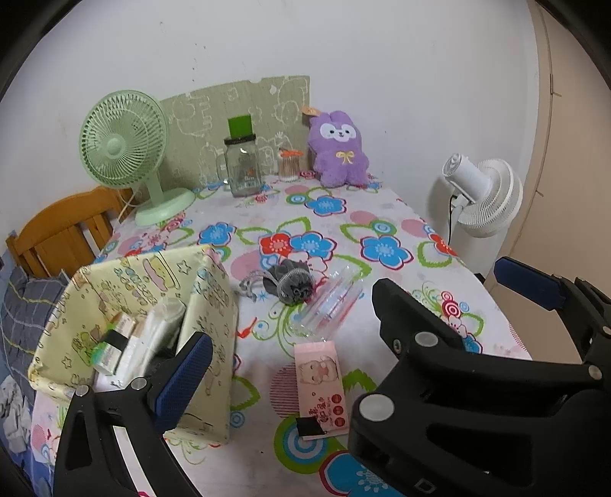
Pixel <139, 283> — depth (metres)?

0.205 m.

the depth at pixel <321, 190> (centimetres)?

51.9 cm.

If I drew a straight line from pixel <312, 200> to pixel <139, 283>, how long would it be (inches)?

14.5 in.

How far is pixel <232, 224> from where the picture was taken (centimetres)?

41.9 cm.

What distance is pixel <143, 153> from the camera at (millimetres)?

330 mm.

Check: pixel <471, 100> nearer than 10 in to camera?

No.

